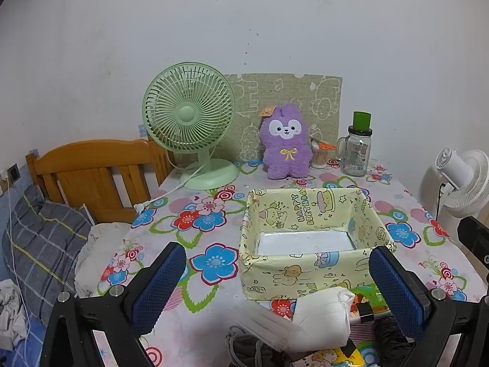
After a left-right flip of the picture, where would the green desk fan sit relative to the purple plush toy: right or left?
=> right
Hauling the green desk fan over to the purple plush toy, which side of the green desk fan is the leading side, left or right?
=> right
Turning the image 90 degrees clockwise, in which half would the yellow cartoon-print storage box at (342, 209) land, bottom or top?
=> bottom
